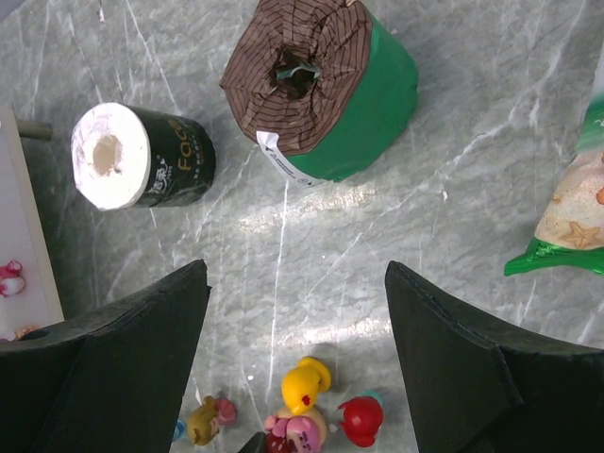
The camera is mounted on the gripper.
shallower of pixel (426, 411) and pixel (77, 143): pixel (426, 411)
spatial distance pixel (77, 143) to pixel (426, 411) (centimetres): 38
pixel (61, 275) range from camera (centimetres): 55
